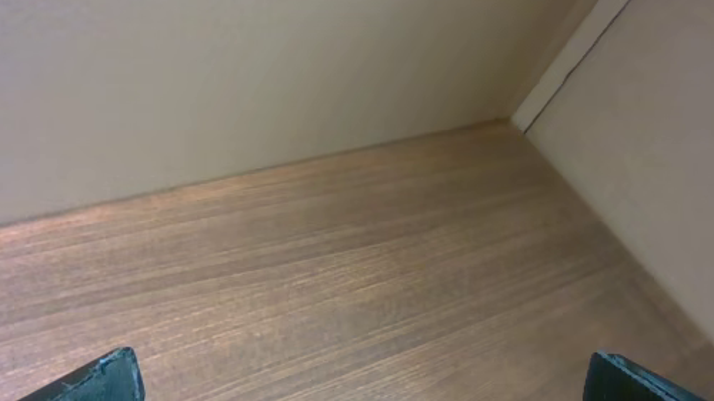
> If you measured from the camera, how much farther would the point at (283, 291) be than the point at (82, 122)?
74 mm
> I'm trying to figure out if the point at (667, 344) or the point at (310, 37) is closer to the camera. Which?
the point at (310, 37)
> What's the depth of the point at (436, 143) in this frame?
642 mm
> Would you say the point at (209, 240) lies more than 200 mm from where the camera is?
yes
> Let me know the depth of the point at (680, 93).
529 mm
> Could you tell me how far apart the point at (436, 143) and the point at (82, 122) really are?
424 mm
